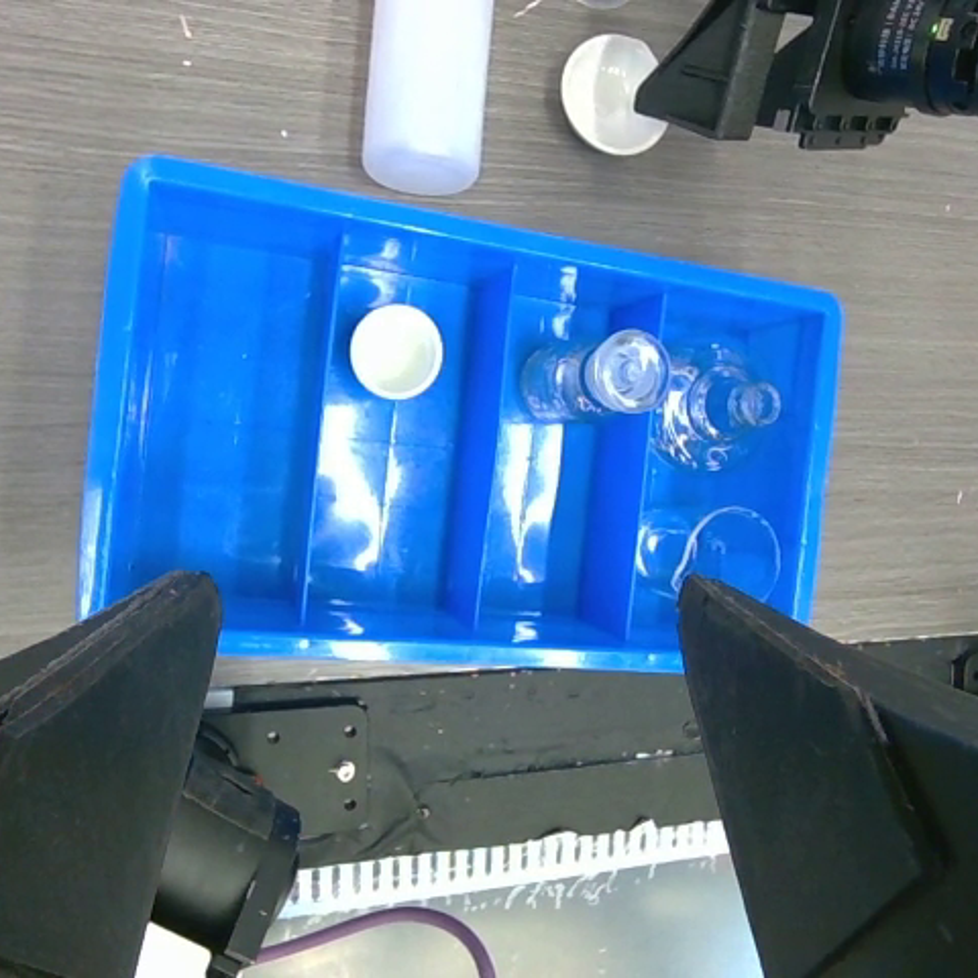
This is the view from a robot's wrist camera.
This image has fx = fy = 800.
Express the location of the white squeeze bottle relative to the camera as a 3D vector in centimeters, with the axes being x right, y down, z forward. [-1.9, -17.5, 37.7]
